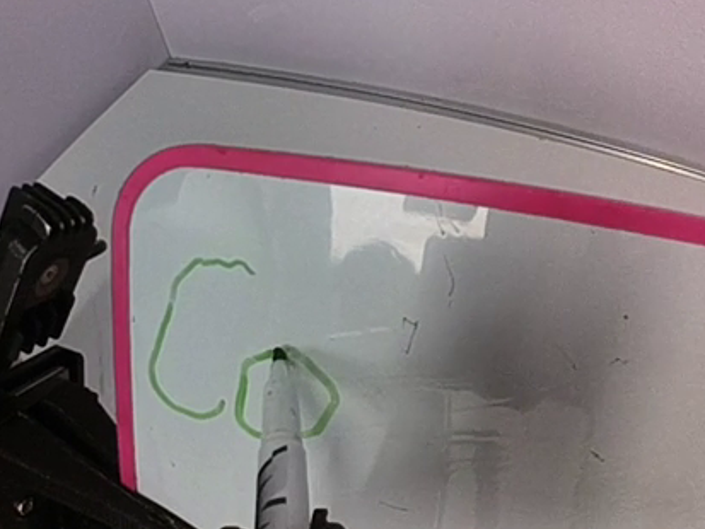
In this picture, how far from the camera is the spot at 349,253?
The depth at the spot at 349,253 is 13.8 cm.

Camera distance of the spot at 512,156?
The camera is separated from the spot at 512,156 by 49.6 cm.

How far does the spot at 248,480 sit from the spot at 347,410?
In the real scene, the spot at 347,410 and the spot at 248,480 are separated by 4.1 cm, point to point.

Please determine whether the spot at 70,263 is closer to the camera than the spot at 347,410. Reply YES or NO.
NO

Work out how far the spot at 419,328 is from the spot at 349,253.
The distance of the spot at 419,328 from the spot at 349,253 is about 2.4 cm.

Report the depth value at the spot at 248,480.
In camera coordinates, the spot at 248,480 has a depth of 16.1 cm.

